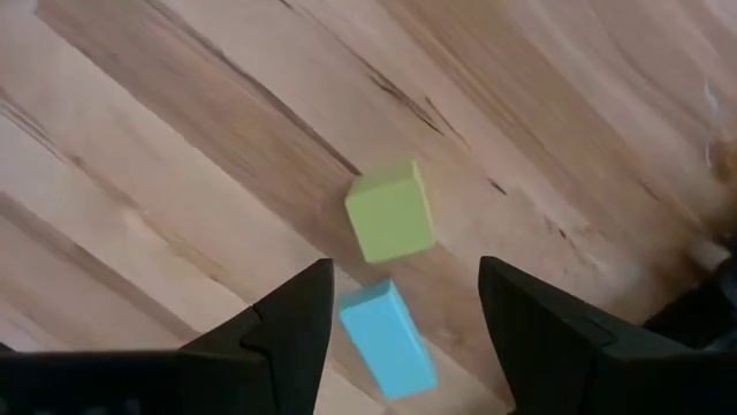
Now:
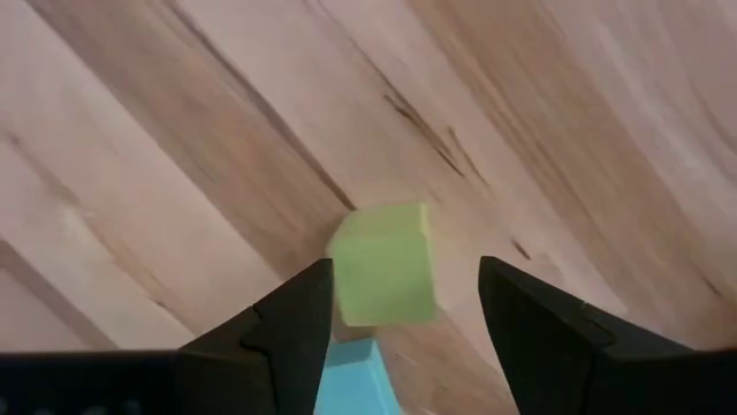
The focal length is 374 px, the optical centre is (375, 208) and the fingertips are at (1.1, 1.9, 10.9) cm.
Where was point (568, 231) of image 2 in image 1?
[533, 166]
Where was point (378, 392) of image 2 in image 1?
[402, 322]
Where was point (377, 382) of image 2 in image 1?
[399, 312]
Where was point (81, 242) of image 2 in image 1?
[142, 237]
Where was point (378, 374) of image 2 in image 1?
[399, 305]
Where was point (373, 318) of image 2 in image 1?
[388, 255]
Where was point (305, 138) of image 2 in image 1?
[312, 123]
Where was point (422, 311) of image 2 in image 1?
[425, 246]
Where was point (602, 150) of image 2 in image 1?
[549, 96]
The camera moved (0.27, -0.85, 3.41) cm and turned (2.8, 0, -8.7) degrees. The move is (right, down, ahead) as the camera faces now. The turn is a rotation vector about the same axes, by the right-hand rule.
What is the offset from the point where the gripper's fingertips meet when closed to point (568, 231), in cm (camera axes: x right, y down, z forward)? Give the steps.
In image 1: (533, 166)
Lens distortion: small
Corrected for the turn = (533, 166) rotated by (-2.8, 0, 8.7) degrees = (536, 209)
Disparity in x = 536 - 568 = -32 px
Pixels from centre = 536 - 375 = 161 px
Depth = (focal length * move right - pixels from centre * move ahead) / disparity = (374 * 0.27 - 161 * 3.41) / (-32) = (100.98 - 549.01) / (-32) = -448.03 / (-32) = 14.0 cm
Right of the camera = (x - centre x) * depth / focal length = (568 - 375) * 14.0 / 374 = 7.2 cm
Down from the camera = (y - centre y) * depth / focal length = (231 - 208) * 14.0 / 374 = 0.9 cm
Offset = (right, down, depth) - fingertips = (7.2, 0.9, 14.0) - (1.1, 1.9, 10.9) = (6.1, -1.0, 3.1) cm
Is that point where the fingertips would close? no
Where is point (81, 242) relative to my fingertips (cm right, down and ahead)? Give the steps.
In image 1: (142, 237)
Lens distortion: small
Corrected for the turn = (142, 237) rotated by (-2.8, 0, 8.7) degrees = (138, 220)
Disparity in x = 138 - 81 = 57 px
Pixels from centre = 138 - 375 = -237 px
Depth = (focal length * move right - pixels from centre * move ahead) / disparity = (374 * 0.27 - (-237) * 3.41) / 57 = (100.98 - (-808.17)) / 57 = 909.15 / 57 = 15.9 cm
Right of the camera ~ -12.7 cm
Down from the camera ~ 1.5 cm
Offset = (right, down, depth) - fingertips = (-12.7, 1.5, 15.9) - (1.1, 1.9, 10.9) = (-13.8, -0.4, 5.0) cm
Is that point where the fingertips would close? no
